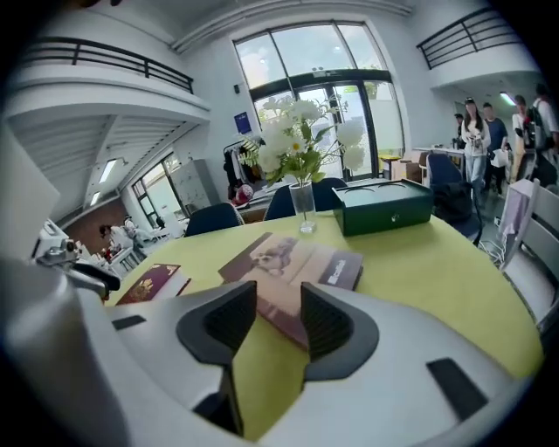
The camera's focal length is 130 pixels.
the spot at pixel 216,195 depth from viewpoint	3.1 m
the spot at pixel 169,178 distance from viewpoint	3.4 m
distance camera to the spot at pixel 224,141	2.6 m
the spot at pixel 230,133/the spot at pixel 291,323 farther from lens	the spot at pixel 230,133
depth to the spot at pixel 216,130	2.5 m
